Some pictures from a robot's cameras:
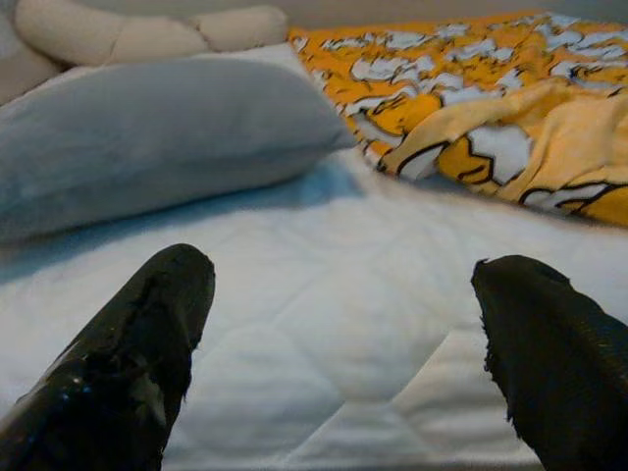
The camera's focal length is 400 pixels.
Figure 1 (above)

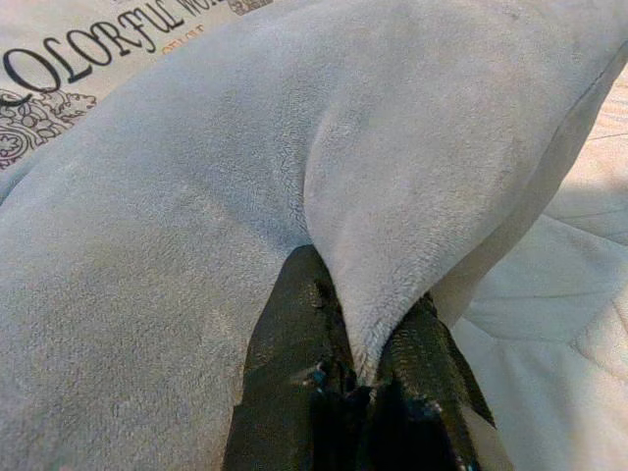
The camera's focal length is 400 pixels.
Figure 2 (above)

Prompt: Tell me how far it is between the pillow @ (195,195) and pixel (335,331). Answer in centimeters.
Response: about 6.0 cm

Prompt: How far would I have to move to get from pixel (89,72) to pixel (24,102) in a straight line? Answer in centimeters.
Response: about 10.3 cm

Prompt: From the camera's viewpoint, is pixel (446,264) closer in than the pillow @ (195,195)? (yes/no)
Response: yes

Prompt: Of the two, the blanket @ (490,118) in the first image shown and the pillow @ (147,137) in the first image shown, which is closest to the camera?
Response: the pillow

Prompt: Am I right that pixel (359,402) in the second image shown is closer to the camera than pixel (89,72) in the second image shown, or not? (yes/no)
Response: yes

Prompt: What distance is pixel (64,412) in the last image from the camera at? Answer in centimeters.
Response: about 6.8 cm

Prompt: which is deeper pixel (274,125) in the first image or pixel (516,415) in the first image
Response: pixel (274,125) in the first image

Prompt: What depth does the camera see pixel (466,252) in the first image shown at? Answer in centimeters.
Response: about 38.4 cm

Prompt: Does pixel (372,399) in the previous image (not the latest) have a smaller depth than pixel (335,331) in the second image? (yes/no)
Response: no

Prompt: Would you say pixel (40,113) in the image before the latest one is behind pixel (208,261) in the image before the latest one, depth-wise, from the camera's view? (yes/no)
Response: yes

